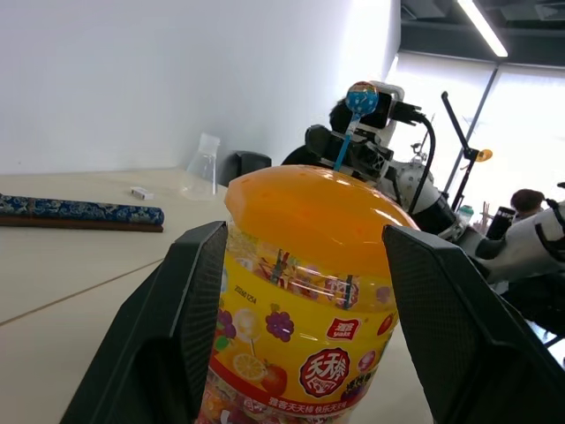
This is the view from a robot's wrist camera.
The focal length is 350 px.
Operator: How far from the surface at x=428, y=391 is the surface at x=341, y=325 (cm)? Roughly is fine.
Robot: 11 centimetres
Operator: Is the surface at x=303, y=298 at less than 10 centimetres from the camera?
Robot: no
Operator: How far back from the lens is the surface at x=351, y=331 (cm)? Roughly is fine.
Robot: 19 centimetres
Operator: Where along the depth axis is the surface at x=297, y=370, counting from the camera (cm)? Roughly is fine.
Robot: 19 centimetres
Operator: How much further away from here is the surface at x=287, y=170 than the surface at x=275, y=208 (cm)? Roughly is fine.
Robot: 3 centimetres
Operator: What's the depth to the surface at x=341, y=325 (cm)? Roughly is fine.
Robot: 19 centimetres
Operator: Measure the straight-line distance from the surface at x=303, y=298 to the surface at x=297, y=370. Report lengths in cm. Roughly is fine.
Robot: 4 centimetres
